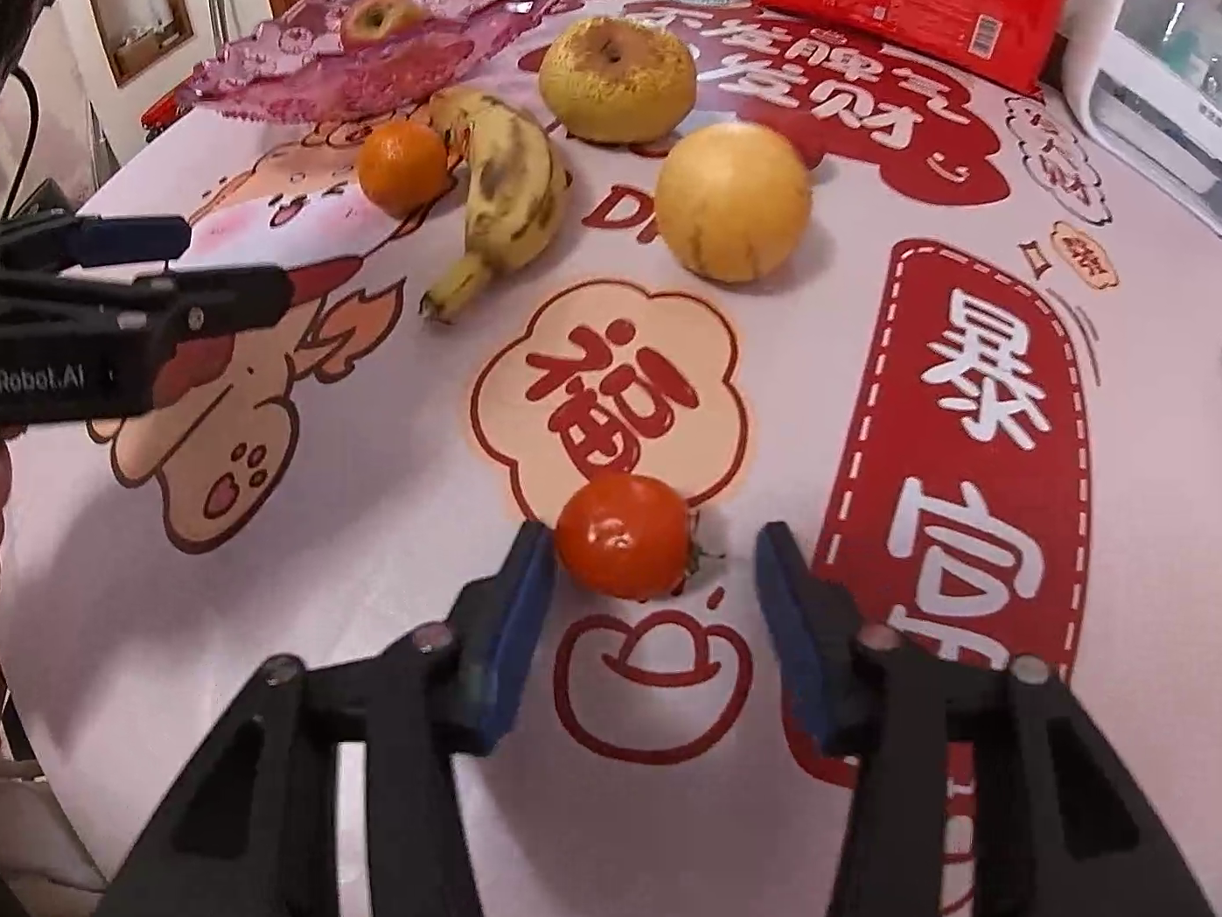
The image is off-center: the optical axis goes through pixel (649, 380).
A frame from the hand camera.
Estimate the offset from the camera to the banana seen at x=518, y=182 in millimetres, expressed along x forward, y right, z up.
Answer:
(165, -45, 71)
